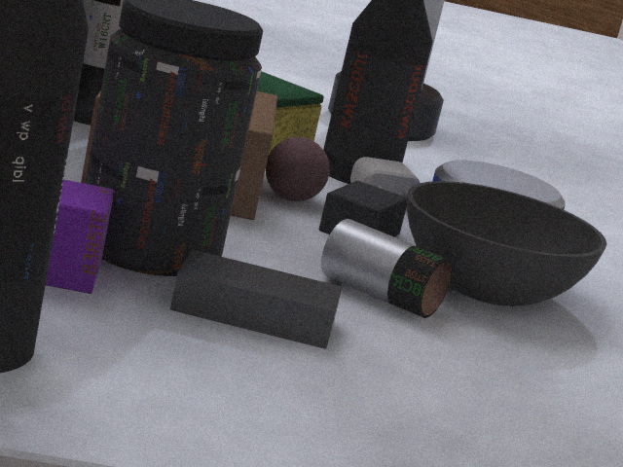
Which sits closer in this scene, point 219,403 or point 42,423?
point 42,423

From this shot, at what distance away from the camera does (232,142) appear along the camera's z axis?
0.670 m

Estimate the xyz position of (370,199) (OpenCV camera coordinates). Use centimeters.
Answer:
(3.5, -2.0, 80.1)

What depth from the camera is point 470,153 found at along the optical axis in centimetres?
107.2

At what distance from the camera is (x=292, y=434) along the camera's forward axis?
552 millimetres

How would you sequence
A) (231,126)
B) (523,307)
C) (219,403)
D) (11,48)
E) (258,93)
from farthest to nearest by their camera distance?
(258,93)
(523,307)
(231,126)
(219,403)
(11,48)

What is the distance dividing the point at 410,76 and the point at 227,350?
336mm

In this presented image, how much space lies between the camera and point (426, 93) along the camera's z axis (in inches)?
42.35

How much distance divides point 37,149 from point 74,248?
12.3 cm

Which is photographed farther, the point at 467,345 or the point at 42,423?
the point at 467,345

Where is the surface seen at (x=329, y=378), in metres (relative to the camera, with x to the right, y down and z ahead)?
(0.008, 0.065, 0.610)

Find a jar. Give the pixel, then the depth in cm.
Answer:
(173, 129), 65.1 cm

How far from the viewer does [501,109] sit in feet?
4.134

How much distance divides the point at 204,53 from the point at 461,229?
0.754 ft

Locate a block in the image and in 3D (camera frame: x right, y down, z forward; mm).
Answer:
(256,299), at (-26, 31, 638)

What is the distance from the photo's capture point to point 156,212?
665 mm

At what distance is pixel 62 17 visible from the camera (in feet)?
1.659

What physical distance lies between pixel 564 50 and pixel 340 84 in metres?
0.839

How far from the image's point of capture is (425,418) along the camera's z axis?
1.946 feet
